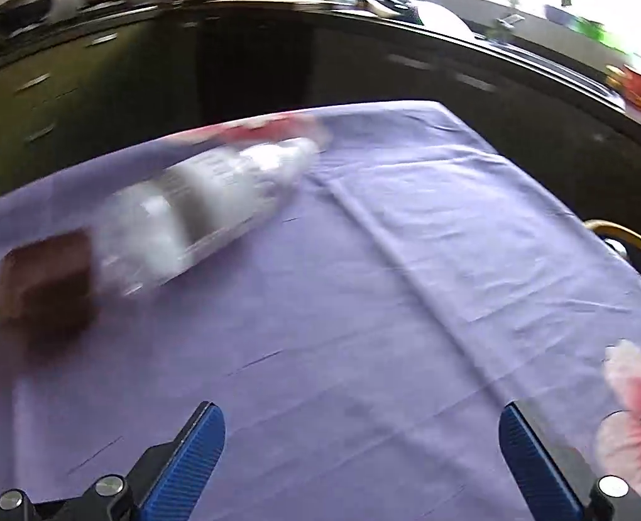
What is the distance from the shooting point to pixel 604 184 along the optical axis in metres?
0.645

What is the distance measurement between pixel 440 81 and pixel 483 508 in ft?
2.899

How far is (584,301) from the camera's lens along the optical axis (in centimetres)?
24.4

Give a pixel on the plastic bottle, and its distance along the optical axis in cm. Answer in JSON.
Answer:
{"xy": [207, 207], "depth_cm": 21.0}

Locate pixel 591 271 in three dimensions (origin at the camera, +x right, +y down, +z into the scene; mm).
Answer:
(231, 3, 274)

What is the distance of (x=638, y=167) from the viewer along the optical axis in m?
0.573

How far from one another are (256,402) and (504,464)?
124 mm

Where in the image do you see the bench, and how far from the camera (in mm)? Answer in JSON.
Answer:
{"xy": [396, 334], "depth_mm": 209}

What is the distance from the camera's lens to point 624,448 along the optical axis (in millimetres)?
152

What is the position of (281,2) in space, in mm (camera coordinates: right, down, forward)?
(-138, -779, 977)

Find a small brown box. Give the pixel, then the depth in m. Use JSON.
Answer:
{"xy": [47, 286], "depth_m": 0.187}

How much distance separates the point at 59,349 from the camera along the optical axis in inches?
7.13

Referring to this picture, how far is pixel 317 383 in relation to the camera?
18.3 cm

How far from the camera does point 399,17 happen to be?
3.081 ft

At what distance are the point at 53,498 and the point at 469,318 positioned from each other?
249 mm

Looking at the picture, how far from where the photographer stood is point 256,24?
3.543ft

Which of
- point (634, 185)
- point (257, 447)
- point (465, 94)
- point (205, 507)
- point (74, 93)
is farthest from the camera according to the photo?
point (74, 93)

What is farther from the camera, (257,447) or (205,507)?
(257,447)

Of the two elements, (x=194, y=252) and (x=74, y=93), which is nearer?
(x=194, y=252)

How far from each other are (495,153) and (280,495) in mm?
416

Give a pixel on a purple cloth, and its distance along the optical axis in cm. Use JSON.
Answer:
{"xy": [364, 284], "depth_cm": 23.7}
